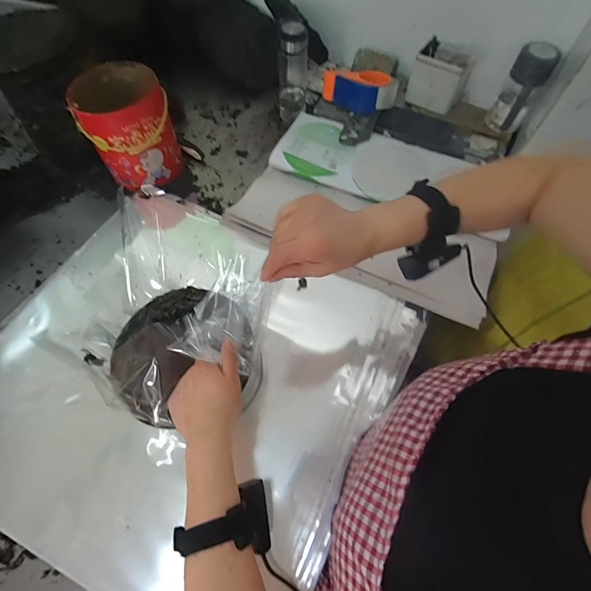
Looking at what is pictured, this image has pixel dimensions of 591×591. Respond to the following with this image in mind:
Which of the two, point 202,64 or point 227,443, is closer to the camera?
point 227,443

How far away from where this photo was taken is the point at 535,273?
0.729 m

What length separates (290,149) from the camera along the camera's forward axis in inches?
30.52

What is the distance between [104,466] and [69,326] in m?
0.235

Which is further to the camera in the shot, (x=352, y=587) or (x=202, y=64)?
(x=202, y=64)

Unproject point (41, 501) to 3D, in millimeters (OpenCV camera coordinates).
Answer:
(-334, 271, 446)

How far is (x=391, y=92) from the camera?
32.10 inches

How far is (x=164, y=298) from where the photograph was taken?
492 mm

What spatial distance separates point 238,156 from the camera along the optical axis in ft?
2.683

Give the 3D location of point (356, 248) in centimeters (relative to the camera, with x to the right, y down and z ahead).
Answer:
(6.2, -4.8, 34.4)

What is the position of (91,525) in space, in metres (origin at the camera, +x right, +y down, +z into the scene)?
(-0.260, 0.294, 0.432)

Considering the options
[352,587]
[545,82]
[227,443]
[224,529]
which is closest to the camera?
[352,587]

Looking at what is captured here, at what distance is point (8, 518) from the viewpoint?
0.437 metres

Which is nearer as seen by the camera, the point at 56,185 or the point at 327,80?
the point at 56,185

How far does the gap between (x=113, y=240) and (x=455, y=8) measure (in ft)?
2.657

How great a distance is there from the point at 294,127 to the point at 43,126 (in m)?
0.533

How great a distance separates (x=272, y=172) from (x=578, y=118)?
60.0 cm

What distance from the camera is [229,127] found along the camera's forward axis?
86.4 cm

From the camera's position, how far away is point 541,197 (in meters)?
0.330

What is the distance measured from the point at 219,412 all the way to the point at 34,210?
653 millimetres

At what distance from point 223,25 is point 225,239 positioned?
0.677 metres

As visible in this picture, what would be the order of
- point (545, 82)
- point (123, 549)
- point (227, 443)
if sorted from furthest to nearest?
point (545, 82) → point (123, 549) → point (227, 443)

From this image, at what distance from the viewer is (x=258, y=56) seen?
0.920 m
